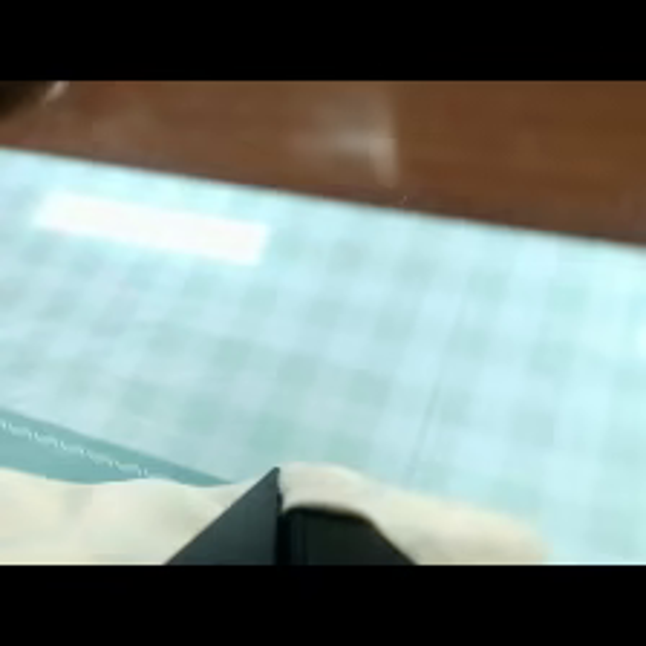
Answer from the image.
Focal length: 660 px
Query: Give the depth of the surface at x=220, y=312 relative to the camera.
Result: 29.3 inches.
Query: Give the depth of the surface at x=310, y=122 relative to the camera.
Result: 34.5 inches.
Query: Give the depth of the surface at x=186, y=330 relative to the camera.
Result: 29.1 inches.
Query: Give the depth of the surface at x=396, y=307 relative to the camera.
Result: 27.7 inches.
